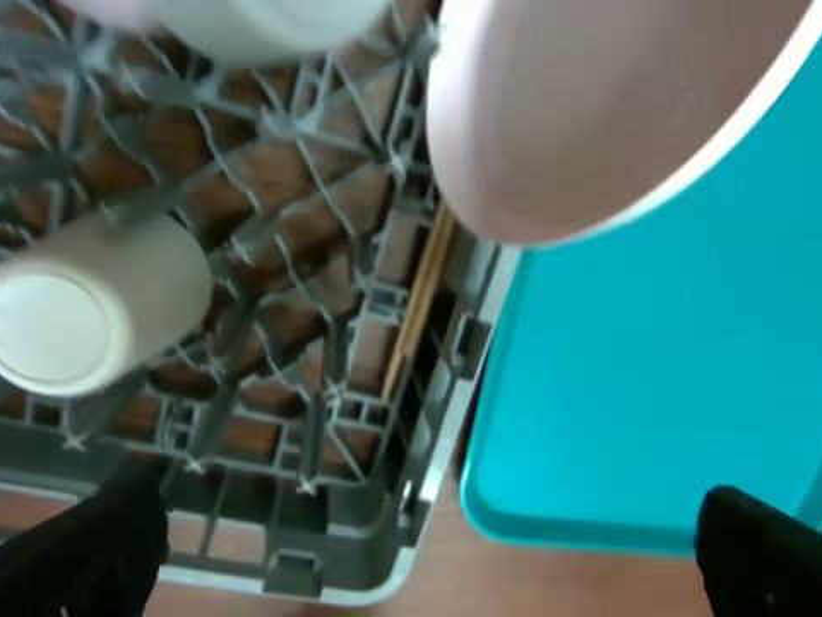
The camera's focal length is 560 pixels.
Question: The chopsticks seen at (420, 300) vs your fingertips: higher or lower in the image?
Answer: Higher.

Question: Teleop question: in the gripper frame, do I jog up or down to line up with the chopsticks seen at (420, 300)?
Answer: Down.

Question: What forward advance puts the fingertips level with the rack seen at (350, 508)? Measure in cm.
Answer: 18.2 cm.

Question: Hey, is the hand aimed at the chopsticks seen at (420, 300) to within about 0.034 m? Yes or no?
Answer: No.

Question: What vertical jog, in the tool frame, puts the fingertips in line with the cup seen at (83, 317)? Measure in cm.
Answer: Down: 2.1 cm.

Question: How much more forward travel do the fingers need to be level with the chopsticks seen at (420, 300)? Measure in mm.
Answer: 218 mm.

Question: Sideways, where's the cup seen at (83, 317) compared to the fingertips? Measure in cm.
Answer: Left: 13.0 cm.

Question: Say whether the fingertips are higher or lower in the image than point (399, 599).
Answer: Higher.

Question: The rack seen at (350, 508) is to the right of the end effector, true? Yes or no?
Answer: No.

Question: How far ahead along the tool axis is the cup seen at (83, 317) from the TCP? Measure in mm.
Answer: 112 mm.

